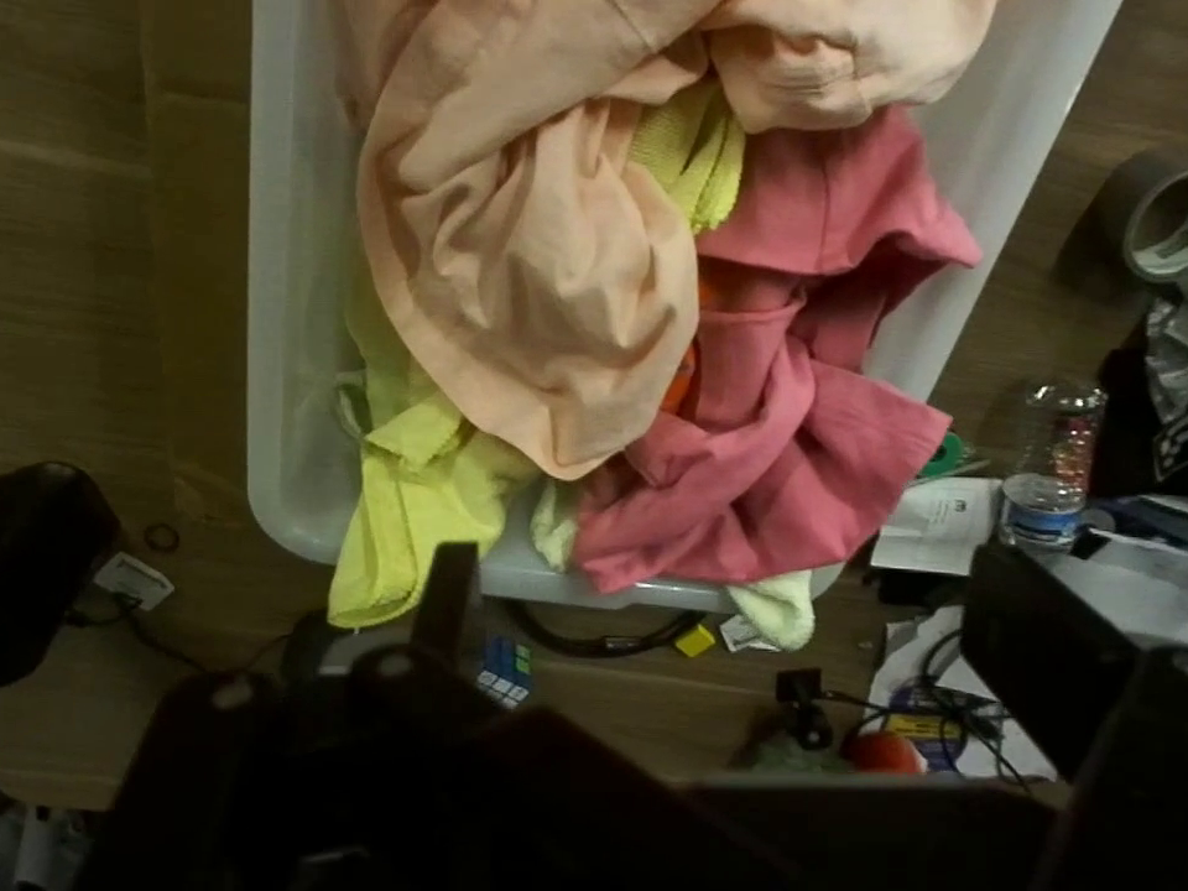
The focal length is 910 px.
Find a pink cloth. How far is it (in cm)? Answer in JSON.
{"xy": [760, 458], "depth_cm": 35.5}
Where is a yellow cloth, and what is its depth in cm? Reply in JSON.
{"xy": [415, 506], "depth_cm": 39.4}
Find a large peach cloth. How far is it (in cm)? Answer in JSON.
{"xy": [538, 271], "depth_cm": 31.8}
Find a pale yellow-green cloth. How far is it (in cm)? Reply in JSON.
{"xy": [777, 613], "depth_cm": 40.5}
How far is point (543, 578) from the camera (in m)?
0.42
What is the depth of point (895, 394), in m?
0.35
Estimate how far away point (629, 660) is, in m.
0.95
